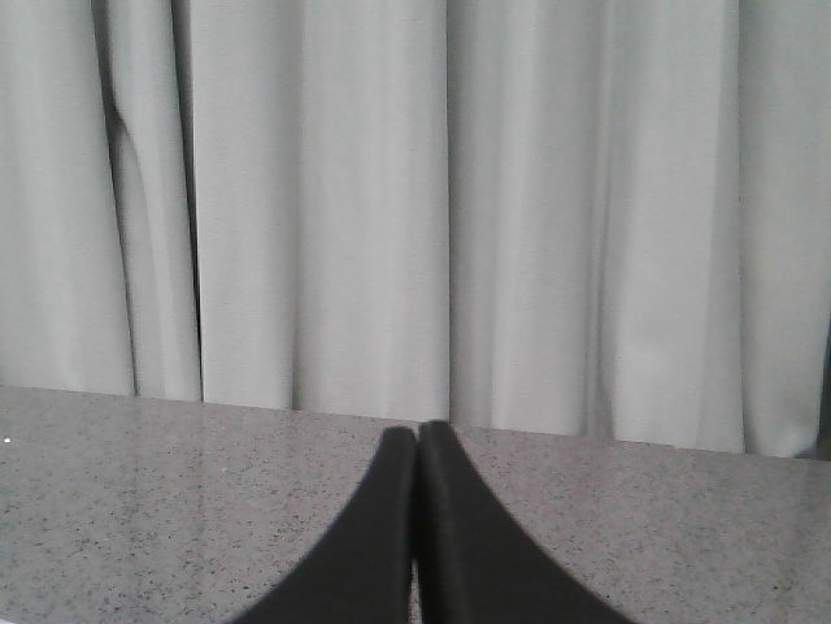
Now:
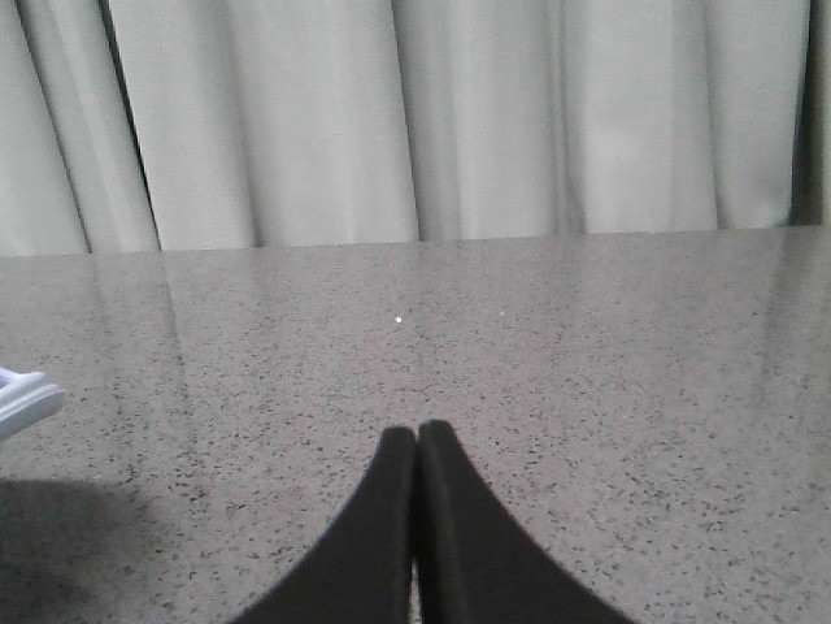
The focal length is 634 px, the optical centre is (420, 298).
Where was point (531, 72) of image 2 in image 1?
[572, 285]
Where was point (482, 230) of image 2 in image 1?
[511, 422]
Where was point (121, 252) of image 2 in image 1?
[165, 399]
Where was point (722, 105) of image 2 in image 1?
[753, 337]
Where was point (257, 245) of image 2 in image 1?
[294, 407]
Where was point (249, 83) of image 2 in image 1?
[310, 261]
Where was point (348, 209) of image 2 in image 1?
[385, 387]
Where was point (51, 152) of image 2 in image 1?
[118, 303]
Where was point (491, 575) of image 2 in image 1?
on the gripper
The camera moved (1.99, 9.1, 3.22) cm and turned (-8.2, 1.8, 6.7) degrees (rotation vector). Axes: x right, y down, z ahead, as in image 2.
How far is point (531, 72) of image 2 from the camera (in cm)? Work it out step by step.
Same point in image 1: (572, 285)
Lens distortion: small
Without the rotation = (572, 285) rotated by (8.2, -1.8, -6.7) degrees = (545, 177)
Disparity in y = 177 − 72 = 105 px
Pixels from centre = 177 − 298 = -121 px
Depth = (focal length × move down − pixels from centre × move ahead) / disparity = (634 × 9.1 − (-121) × 3.22) / 105 = (5769.4 − (-389.62)) / 105 = 6159.02 / 105 = 58.7 cm
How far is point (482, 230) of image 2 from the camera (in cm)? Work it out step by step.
Same point in image 1: (511, 422)
Lens distortion: small
Without the rotation = (511, 422) rotated by (8.2, -1.8, -6.7) degrees = (498, 320)
Disparity in y = 320 − 230 = 90 px
Pixels from centre = 320 − 298 = 22 px
Depth = (focal length × move down − pixels from centre × move ahead) / disparity = (634 × 9.1 − 22 × 3.22) / 90 = (5769.4 − 70.84) / 90 = 5698.56 / 90 = 63.3 cm
